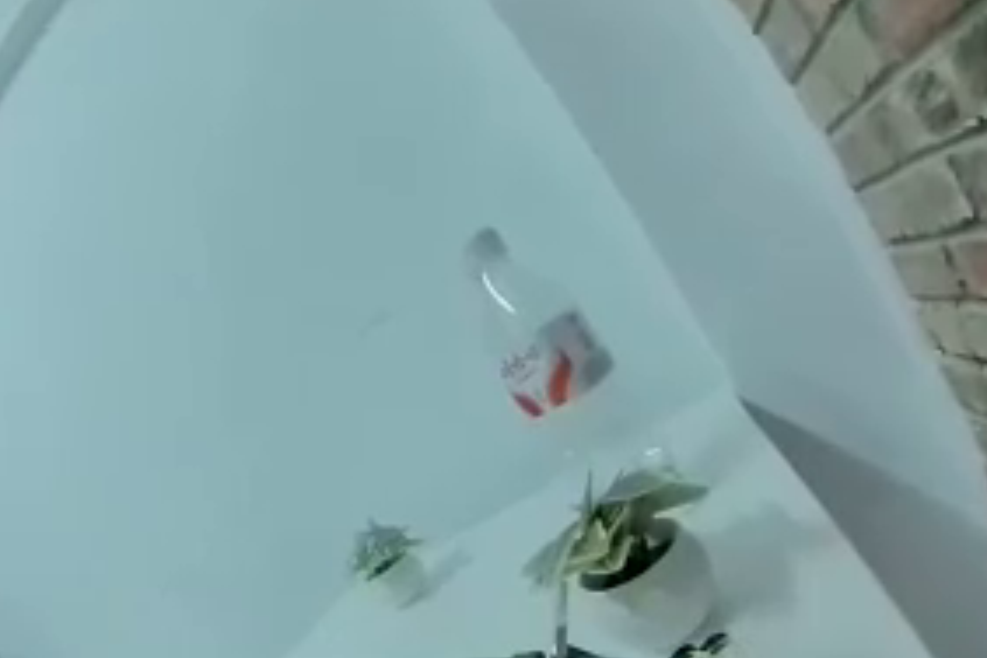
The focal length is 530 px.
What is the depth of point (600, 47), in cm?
47.0
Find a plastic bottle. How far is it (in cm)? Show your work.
Position in the image: (551, 362)
Opposite edges: (472, 240), (576, 402)
Size in pixels = sqrt((576 - 472)**2 + (402 - 240)**2) = 193 px
Actual size ~ 12.1 cm
Depth = focal length * actual size / size in pixels = 530 * 12.1 / 193 = 33.2 cm
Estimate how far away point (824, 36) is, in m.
0.328
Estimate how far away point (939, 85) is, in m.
0.249
